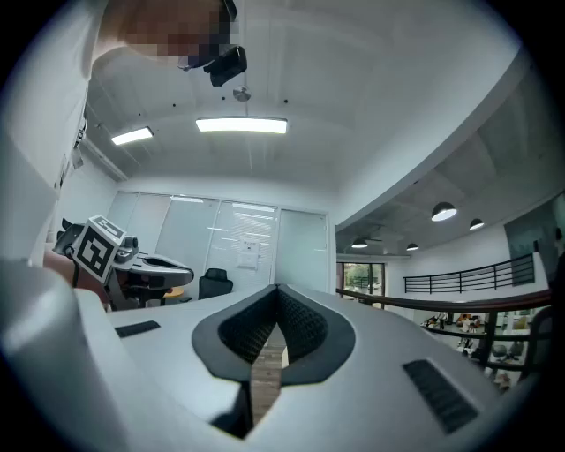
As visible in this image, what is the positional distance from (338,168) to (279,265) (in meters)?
2.231

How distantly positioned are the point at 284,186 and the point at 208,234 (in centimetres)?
165.9

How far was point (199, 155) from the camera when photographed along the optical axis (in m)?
2.655

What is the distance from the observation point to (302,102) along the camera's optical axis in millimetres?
1672

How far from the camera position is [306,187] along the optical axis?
2603mm

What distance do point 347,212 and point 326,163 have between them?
1.325 meters

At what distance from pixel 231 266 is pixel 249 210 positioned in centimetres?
100.0

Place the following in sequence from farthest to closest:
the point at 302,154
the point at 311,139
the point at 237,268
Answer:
the point at 302,154 → the point at 311,139 → the point at 237,268

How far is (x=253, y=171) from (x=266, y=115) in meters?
1.101

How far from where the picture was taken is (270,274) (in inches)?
79.76

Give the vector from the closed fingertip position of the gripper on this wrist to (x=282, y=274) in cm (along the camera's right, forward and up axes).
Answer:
(1.7, 195.2, -77.5)

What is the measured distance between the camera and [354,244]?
152.47 inches

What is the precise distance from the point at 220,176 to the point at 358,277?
21.661ft

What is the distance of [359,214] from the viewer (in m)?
1.861

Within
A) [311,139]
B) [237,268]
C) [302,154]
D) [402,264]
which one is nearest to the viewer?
[237,268]

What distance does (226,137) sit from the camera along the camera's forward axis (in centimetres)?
229.6

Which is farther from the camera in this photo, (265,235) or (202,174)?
(202,174)

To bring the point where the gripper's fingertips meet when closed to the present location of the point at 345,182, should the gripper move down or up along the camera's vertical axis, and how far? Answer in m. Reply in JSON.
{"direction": "up", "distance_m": 0.793}

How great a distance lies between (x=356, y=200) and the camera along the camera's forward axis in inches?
72.76

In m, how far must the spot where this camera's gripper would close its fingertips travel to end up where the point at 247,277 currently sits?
2.106

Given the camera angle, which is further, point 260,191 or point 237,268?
point 260,191

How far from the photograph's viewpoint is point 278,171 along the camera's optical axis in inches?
104.94

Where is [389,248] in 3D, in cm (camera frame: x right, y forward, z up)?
(372.0, 381.9, -86.5)

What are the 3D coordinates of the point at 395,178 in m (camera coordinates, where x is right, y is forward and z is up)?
(1.192, 1.104, 0.465)

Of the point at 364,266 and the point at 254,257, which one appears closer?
the point at 254,257

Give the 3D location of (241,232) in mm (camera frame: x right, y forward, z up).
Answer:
(-677, 2204, -157)

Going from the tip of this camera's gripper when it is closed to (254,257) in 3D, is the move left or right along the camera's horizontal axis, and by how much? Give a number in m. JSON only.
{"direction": "left", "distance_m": 0.424}
